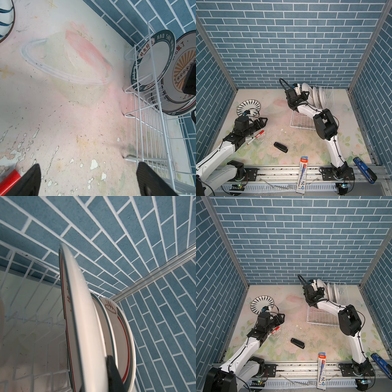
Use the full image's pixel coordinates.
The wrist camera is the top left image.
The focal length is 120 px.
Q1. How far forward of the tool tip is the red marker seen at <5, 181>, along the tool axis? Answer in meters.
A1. 0.035 m in the pointing direction.

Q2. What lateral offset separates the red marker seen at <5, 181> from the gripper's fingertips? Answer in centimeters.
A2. Should be 10.7 cm left.

